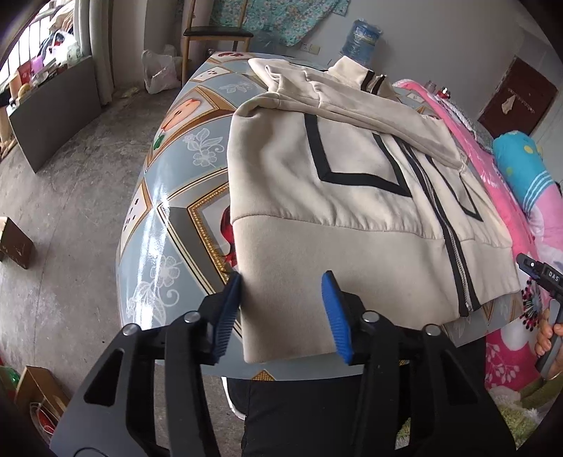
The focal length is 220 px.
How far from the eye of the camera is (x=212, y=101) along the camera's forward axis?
0.790ft

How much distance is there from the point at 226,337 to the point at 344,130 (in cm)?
26.4

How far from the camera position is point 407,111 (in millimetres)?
376

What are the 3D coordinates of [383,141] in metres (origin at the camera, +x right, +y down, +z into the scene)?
(0.146, -0.120, 0.271)

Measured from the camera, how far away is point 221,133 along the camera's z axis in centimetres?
20.8

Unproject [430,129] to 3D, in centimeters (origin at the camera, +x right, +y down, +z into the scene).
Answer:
(35.3, -22.8, 38.7)

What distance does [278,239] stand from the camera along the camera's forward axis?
14.3cm

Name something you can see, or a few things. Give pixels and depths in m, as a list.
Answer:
- patterned bench (176, 211): 0.152 m
- cream jacket (334, 183): 0.197 m

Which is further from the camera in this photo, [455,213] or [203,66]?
[203,66]

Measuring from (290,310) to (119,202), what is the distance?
2.651 feet

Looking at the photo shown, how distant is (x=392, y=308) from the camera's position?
0.141m

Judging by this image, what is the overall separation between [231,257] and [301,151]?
0.132 m

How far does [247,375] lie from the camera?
10.8 cm

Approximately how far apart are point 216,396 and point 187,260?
1.863 feet

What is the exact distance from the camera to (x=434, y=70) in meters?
1.423

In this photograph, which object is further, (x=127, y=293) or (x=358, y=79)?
(x=358, y=79)

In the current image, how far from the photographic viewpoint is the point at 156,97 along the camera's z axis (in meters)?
1.013

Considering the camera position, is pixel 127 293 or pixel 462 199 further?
pixel 462 199
